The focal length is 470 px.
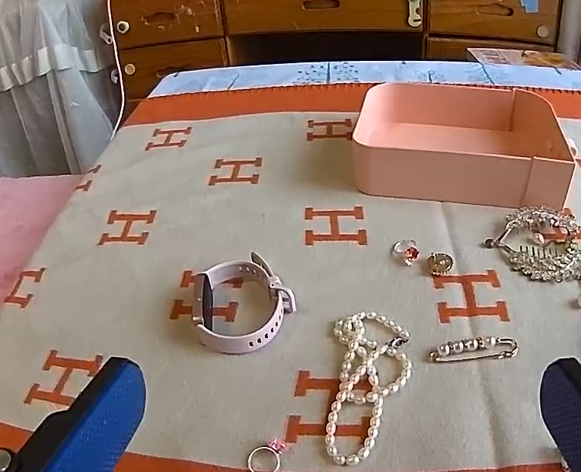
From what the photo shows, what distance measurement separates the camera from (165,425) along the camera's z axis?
0.243m

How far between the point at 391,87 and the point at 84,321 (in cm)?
34.4

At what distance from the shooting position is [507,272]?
0.296 meters

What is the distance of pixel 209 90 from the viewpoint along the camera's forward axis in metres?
0.585

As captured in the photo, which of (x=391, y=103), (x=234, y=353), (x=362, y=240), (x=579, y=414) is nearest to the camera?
(x=579, y=414)

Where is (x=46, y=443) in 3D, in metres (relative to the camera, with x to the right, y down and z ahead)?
(-0.048, 0.039, 0.075)

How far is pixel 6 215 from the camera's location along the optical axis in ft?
2.158

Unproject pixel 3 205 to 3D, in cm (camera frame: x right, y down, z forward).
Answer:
(-48.7, -4.9, 68.4)

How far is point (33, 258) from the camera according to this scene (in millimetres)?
366

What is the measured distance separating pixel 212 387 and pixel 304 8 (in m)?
1.002

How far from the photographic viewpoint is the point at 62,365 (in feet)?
0.918

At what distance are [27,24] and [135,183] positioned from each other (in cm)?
99.9

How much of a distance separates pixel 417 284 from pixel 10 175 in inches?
59.48

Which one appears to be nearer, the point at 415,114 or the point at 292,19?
the point at 415,114

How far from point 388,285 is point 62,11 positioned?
1.235 m

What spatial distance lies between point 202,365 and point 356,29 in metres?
0.987

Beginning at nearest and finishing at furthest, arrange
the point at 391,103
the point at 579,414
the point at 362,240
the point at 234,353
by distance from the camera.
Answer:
1. the point at 579,414
2. the point at 234,353
3. the point at 362,240
4. the point at 391,103

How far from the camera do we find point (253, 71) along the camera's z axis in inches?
24.32

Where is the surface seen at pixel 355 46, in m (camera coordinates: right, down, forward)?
(0.162, -0.488, 1.131)

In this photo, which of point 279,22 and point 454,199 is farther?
point 279,22

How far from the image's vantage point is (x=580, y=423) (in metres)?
0.080

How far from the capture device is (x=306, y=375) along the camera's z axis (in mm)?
259

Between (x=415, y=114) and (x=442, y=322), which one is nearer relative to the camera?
(x=442, y=322)
